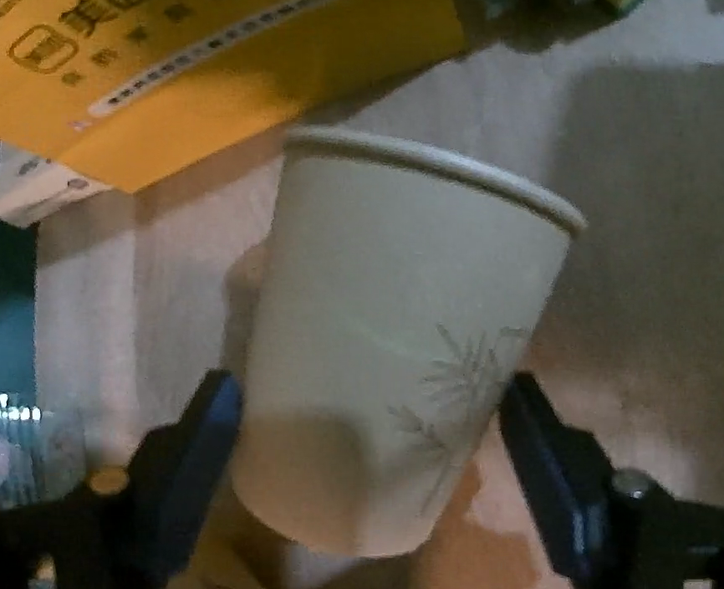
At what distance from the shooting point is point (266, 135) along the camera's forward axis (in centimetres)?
17.1

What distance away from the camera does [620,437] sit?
119 mm

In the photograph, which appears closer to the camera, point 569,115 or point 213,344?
point 569,115

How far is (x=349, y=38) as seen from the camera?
127mm

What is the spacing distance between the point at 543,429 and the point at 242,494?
0.065 meters

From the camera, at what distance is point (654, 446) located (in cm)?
11.5

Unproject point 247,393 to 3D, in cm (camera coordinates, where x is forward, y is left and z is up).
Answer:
(10.7, 2.4, -2.1)

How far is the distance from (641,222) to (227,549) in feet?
0.528

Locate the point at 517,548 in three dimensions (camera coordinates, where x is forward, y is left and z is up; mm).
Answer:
(123, -42, -70)

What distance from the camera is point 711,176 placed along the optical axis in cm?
11.9

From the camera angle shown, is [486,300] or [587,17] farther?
[587,17]

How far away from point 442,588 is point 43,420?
0.515 feet

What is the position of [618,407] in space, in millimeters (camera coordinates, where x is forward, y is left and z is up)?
(121, -67, -30)

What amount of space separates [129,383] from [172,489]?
116 millimetres

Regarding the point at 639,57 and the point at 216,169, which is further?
the point at 216,169

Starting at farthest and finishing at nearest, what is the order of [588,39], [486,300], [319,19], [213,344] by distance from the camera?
1. [213,344]
2. [588,39]
3. [319,19]
4. [486,300]

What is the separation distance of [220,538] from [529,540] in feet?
0.321

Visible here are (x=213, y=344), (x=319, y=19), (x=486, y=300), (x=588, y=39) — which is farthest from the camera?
(x=213, y=344)

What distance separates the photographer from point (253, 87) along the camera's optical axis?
138 mm

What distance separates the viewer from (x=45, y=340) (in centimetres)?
20.0

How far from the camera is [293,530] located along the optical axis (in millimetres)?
97

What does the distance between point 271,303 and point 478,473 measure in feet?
0.244

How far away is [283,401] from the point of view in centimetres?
9.6
